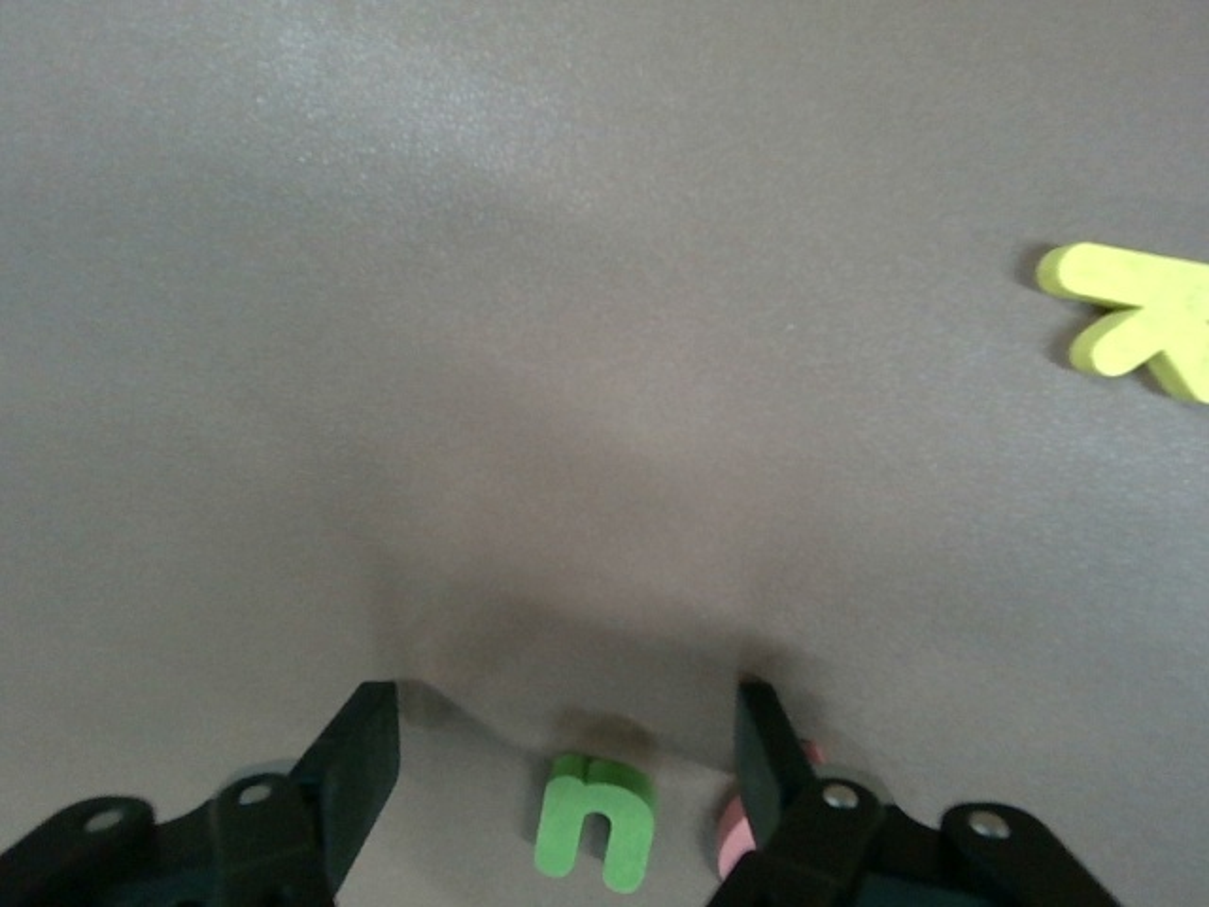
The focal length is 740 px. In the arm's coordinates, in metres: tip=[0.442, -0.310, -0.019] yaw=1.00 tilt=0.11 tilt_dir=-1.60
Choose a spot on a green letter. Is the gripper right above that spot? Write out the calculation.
Green letter: at (628, 856)
Going straight down, the gripper lands at: (564, 738)
Error right in the picture ≈ 0.015 m
Error up in the picture ≈ -0.016 m
Picture right, in the arm's axes = (cos(yaw), sin(yaw)) = (cos(1.00), sin(1.00)) = (0.540, 0.841)
Picture up, in the arm's axes = (-sin(yaw), cos(yaw)) = (-0.841, 0.540)
Move = error right * picture right + error up * picture up = 0.015 * (0.540, 0.841) + (-0.016) * (-0.841, 0.540) = (0.022, 0.004) m
Goal = tip + move = (0.442, -0.310) + (0.022, 0.004) = (0.464, -0.306) m
Distance to move = sqrt(0.022^2 + 0.004^2) = 0.022 m
Lined up (within 0.02 m)? 0.022 >= 0.02, so no
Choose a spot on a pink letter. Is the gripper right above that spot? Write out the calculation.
Pink letter: at (741, 824)
Going straight down, the gripper lands at: (564, 738)
Error right in the picture ≈ 0.038 m
Error up in the picture ≈ -0.008 m
Picture right, in the arm's axes = (cos(yaw), sin(yaw)) = (cos(1.00), sin(1.00)) = (0.540, 0.841)
Picture up, in the arm's axes = (-sin(yaw), cos(yaw)) = (-0.841, 0.540)
Move = error right * picture right + error up * picture up = 0.038 * (0.540, 0.841) + (-0.008) * (-0.841, 0.540) = (0.027, 0.028) m
Goal = tip + move = (0.442, -0.310) + (0.027, 0.028) = (0.469, -0.282) m
Distance to move = sqrt(0.027^2 + 0.028^2) = 0.039 m
Lined up (within 0.02 m)? 0.039 >= 0.02, so no
